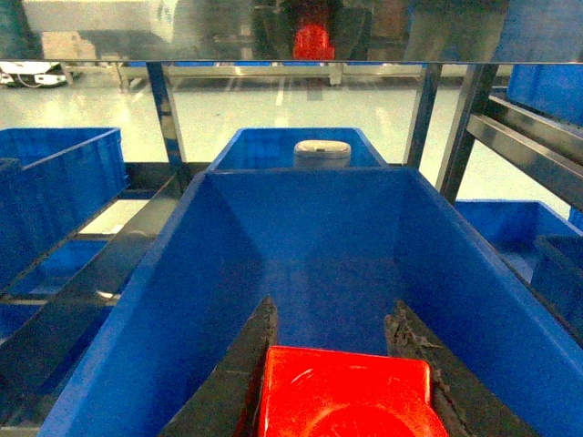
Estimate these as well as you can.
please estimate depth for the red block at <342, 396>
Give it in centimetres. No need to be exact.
6 centimetres, roughly.

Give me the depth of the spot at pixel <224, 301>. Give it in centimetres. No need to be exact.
The spot at pixel <224, 301> sits about 56 centimetres away.

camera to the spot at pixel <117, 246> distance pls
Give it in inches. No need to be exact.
Depth: 26 inches.

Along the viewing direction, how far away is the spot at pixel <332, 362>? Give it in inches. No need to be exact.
It's 3 inches away.

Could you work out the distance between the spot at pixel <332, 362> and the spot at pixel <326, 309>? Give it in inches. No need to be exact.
Around 19 inches.

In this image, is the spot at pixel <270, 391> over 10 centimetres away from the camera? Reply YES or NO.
NO

